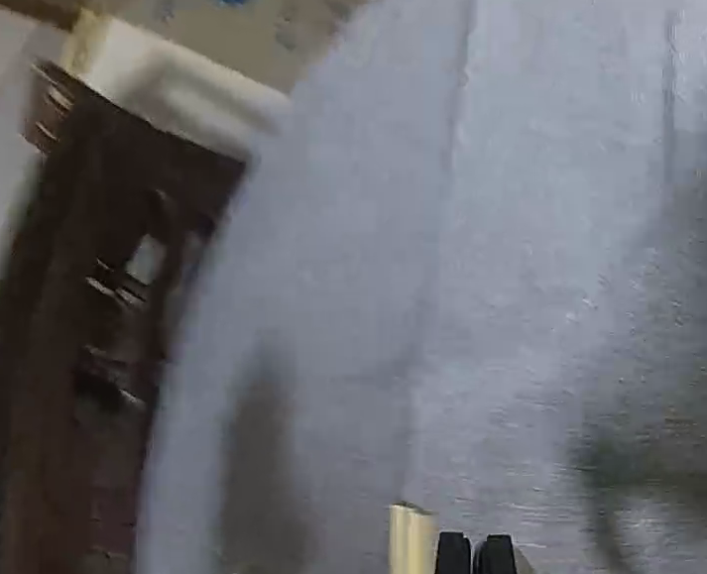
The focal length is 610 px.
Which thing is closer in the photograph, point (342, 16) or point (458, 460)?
point (458, 460)

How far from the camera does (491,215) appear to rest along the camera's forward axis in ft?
0.721

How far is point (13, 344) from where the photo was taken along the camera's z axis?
0.556m

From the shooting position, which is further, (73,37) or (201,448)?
(73,37)

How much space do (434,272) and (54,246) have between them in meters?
0.540

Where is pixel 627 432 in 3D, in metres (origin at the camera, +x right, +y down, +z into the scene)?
(0.070, 0.036, 0.141)

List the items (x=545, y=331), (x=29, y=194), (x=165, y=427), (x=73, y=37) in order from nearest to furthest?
(x=545, y=331) → (x=165, y=427) → (x=29, y=194) → (x=73, y=37)

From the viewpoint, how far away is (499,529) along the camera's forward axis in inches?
6.52

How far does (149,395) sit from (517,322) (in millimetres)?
529

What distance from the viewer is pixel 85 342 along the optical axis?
61.0 centimetres

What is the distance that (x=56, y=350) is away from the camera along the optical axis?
58.3cm

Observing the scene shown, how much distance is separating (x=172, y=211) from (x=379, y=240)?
0.534 metres

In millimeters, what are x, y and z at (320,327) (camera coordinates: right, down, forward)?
(-16, 20, 301)

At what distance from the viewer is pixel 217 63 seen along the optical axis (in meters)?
1.512

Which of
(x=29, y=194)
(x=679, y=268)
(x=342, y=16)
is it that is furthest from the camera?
(x=342, y=16)

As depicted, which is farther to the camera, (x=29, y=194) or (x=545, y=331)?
(x=29, y=194)

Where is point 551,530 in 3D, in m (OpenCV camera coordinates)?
(0.053, 0.066, 0.150)

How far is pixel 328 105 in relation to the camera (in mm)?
406

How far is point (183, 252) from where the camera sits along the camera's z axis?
2.414 ft

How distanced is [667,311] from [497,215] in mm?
85

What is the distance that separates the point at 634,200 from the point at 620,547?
0.100 meters

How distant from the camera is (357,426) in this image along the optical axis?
0.246 m

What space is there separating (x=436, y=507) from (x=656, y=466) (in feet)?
0.269
